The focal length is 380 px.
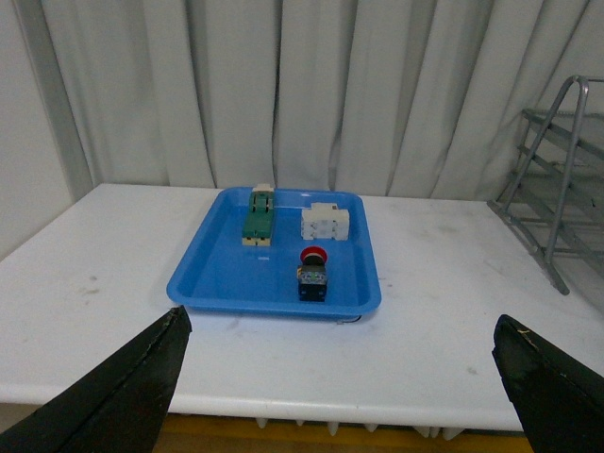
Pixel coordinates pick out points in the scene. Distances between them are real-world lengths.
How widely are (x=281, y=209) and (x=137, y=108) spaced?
1.031ft

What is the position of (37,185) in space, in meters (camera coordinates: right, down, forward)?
(-0.429, -0.076, 0.606)

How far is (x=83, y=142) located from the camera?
708mm

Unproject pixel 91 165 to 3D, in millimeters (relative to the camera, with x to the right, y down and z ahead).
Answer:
(-413, -130, 734)

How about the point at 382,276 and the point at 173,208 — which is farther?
the point at 173,208

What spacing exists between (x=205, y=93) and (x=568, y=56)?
0.594m

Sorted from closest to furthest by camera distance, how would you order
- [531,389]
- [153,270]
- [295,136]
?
1. [531,389]
2. [153,270]
3. [295,136]

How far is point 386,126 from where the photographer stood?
662 millimetres

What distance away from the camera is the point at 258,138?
68.4cm

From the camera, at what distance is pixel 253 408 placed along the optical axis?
360 millimetres

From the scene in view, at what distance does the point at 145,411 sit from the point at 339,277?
1.494 feet

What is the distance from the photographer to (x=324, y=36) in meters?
0.582

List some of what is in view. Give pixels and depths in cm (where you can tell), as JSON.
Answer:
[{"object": "green-and-beige block", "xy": [260, 215], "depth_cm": 60.9}, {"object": "white table", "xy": [86, 312], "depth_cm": 45.7}, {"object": "blue tray", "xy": [274, 305]}, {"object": "curtain", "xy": [283, 93], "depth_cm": 63.5}, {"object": "button", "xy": [312, 272], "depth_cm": 48.5}, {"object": "white block", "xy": [324, 223], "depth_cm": 59.5}]

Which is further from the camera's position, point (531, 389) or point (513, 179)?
point (513, 179)

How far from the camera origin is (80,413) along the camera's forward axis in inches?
2.49

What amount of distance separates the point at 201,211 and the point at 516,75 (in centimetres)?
57.8

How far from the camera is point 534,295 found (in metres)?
0.508

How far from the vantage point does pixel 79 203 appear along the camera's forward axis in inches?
27.46
